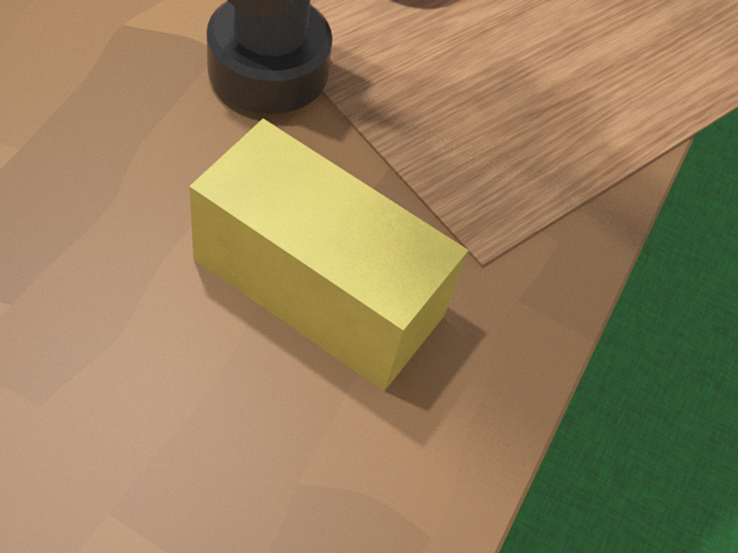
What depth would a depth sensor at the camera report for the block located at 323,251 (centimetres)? 45.4 centimeters
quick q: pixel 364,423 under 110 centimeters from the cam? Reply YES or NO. YES
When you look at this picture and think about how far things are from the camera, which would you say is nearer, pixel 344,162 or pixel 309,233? Pixel 309,233
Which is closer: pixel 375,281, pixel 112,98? Pixel 375,281
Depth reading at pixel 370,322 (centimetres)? 45.0 centimeters
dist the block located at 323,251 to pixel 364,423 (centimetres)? 8.9 centimeters
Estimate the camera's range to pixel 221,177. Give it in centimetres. 47.0 centimeters
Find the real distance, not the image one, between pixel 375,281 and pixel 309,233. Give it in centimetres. 3.9 centimeters
